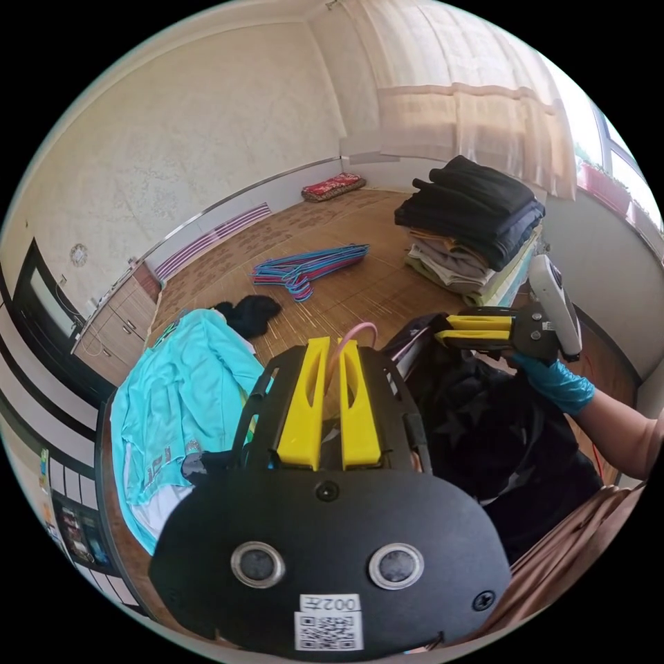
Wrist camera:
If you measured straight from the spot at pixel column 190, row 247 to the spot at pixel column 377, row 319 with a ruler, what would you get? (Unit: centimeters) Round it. 207 cm
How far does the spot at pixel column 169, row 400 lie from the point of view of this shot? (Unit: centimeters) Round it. Depth: 44 cm.
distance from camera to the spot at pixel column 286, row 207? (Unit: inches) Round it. Roughly 73 in.
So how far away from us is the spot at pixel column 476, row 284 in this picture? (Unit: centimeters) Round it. 45 cm.
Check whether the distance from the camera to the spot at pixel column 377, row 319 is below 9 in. No.
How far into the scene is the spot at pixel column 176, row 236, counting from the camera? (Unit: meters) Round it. Depth: 1.41 m.
